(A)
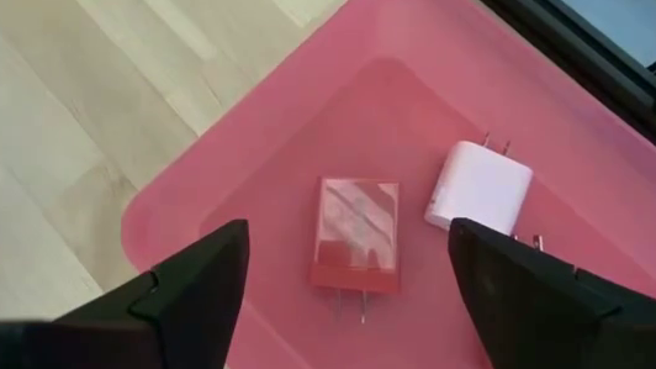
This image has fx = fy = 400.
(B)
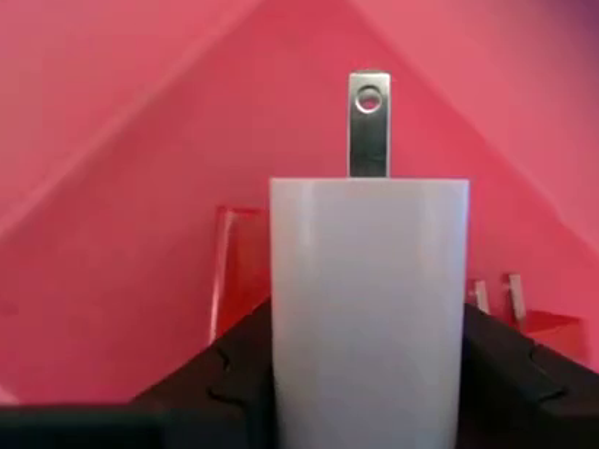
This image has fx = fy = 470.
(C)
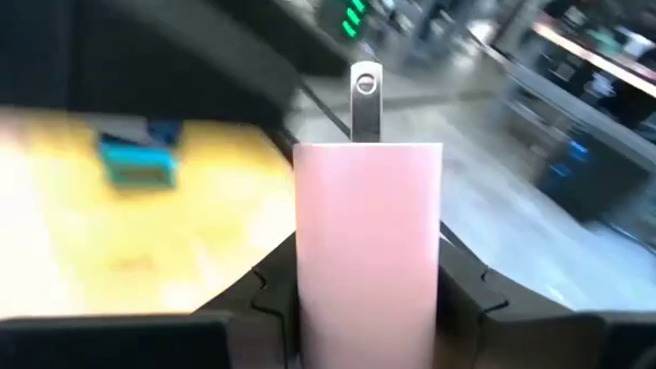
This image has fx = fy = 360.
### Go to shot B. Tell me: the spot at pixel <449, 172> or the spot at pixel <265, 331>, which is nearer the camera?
The spot at pixel <265, 331>

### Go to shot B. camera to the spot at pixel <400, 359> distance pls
6.6 cm

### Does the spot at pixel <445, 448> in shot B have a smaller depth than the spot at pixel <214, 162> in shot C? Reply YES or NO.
YES

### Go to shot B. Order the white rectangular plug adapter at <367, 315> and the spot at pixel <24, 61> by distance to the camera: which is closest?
The white rectangular plug adapter at <367, 315>

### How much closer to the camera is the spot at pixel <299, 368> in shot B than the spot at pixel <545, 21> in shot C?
251.4 cm

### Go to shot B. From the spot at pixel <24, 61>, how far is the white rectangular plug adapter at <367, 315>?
13.9 cm

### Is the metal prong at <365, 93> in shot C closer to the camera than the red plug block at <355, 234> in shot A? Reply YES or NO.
YES

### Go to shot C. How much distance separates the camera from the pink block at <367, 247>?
6.3 cm

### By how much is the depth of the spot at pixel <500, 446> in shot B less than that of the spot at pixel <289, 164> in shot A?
16.7 cm

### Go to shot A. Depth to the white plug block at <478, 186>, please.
20.5 cm

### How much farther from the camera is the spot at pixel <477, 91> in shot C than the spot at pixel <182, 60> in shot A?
330.2 cm

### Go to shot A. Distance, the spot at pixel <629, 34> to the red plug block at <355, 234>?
22.2 cm

